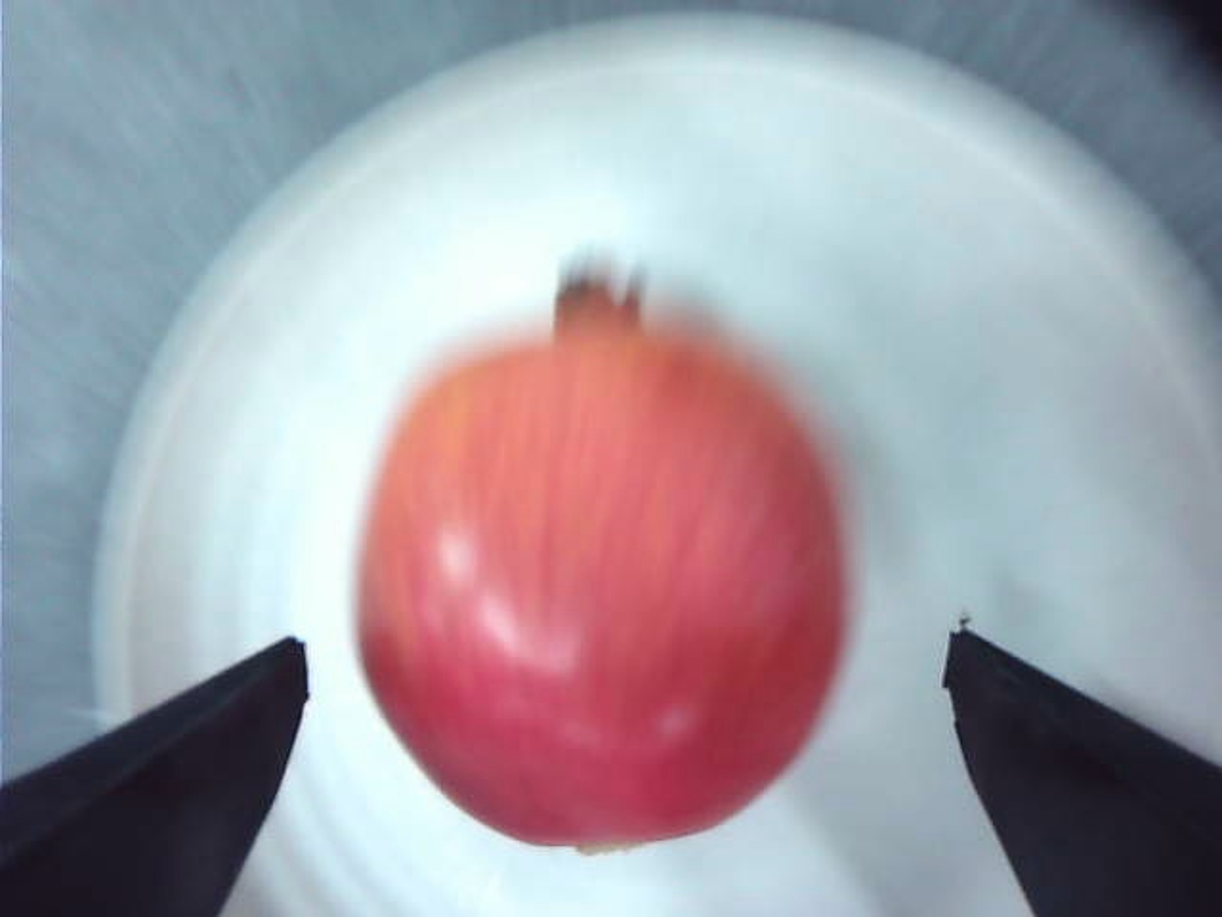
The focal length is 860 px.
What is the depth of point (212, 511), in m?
0.19
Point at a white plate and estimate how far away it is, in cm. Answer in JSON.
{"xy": [951, 285], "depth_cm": 17.3}
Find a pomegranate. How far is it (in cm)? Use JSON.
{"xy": [604, 554], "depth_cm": 11.4}
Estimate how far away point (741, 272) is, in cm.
18.0
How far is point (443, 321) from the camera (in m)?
0.19
